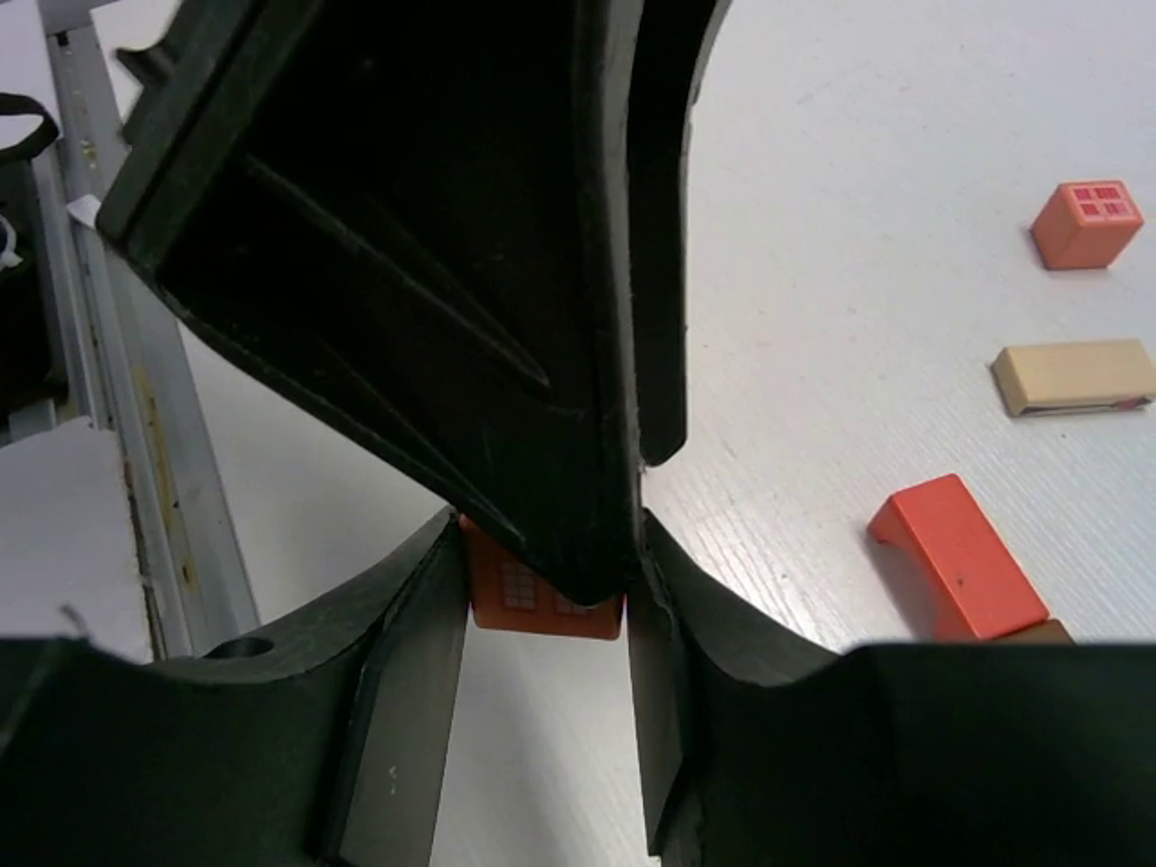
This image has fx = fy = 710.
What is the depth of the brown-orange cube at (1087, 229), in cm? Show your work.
Physical size ≈ 4.1 cm
Endpoints: (1087, 181), (1087, 268)
Size in pixels = 268 - 181 = 87 px
Depth = focal length * physical size / size in pixels = 710 * 4.1 / 87 = 33.5 cm
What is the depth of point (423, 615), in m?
0.099
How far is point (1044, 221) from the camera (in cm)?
35.2
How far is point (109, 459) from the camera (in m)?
0.327
